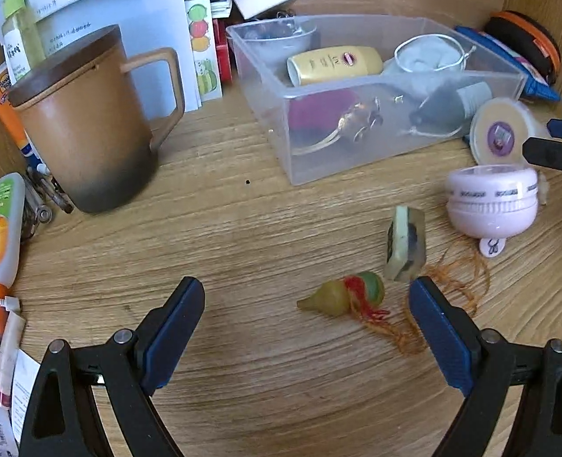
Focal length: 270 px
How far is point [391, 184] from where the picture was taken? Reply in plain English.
Estimated at 17.7cm.
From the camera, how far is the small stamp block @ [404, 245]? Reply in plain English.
12.3cm from the camera.
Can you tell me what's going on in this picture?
A black gripper with padded fingers is held over a wooden surface with a small pear-shaped object trailing reddish strands, a little block, a mug and a see-through bin of assorted items.
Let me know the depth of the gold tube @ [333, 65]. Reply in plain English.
Its depth is about 22.9cm.
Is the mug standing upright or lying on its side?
Standing upright
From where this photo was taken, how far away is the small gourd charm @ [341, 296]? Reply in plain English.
Close to 12.0cm.
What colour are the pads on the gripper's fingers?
Dark blue
